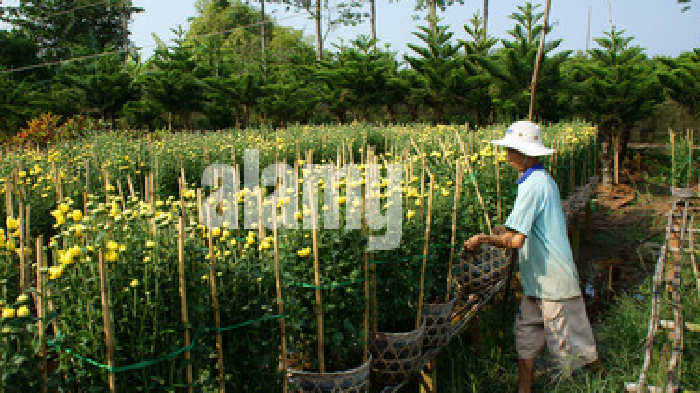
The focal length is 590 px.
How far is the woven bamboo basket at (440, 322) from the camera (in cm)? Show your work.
Endpoints: (435, 302), (434, 347)
Physical span ≈ 24.0 cm
Span in pixels = √((435 − 434)² + (347 − 302)²) = 45 px
Depth = focal length × physical span / span in pixels = 590 × 24.0 / 45 = 314.7 cm
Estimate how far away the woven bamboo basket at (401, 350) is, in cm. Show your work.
Endpoints: (393, 332), (393, 384)
Physical span ≈ 24.8 cm
Span in pixels = 384 − 332 = 52 px
Depth = focal length × physical span / span in pixels = 590 × 24.8 / 52 = 281.4 cm
